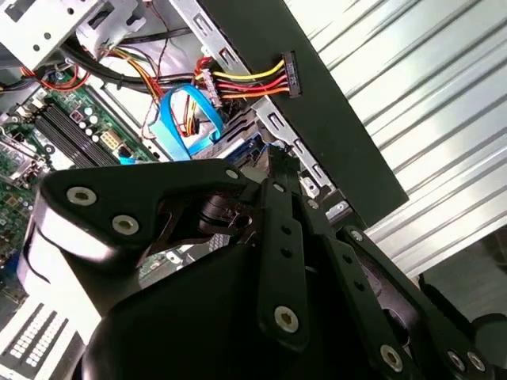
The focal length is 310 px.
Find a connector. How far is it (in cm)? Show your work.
Pixel: (289, 58)
Endpoints: (288, 51), (296, 97)
Size in the image = √((296 - 288)² + (97 - 51)²) = 47 px
Physical size ≈ 2.3 cm
Depth = focal length · physical size / size in the image = 310 · 2.3 / 47 = 15.2 cm
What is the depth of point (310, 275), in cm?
9.2
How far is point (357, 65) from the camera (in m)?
0.349
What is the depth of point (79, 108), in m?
0.333
